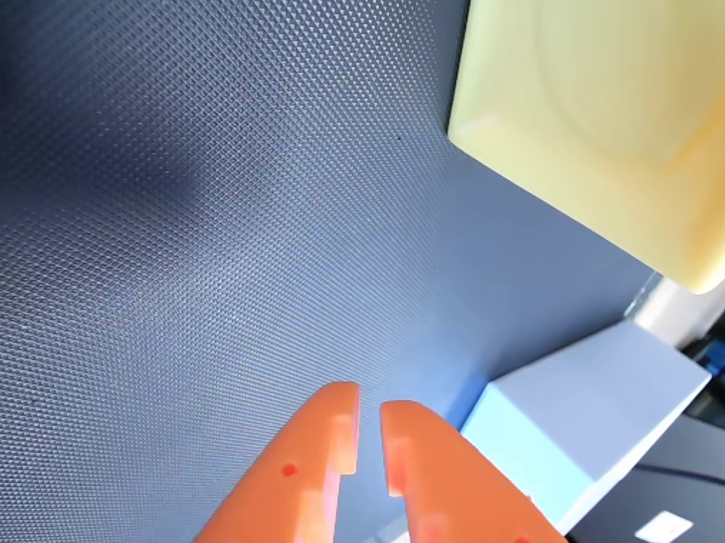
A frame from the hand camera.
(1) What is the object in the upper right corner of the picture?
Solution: A pale yellow, shallow tray-like object
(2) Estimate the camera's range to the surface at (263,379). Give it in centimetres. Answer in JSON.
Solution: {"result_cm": 20}
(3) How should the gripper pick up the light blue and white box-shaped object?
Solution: Open the fingers, line them up with two opposite sides of it, and close gently.
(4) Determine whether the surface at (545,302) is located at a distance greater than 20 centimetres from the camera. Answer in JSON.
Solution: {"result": true}
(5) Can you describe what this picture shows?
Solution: Two orange gripper fingers reach over a dark textured surface, with a pale yellow object and a light-coloured box-shaped object on the right.
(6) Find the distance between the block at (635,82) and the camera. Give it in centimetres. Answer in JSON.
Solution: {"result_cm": 12}
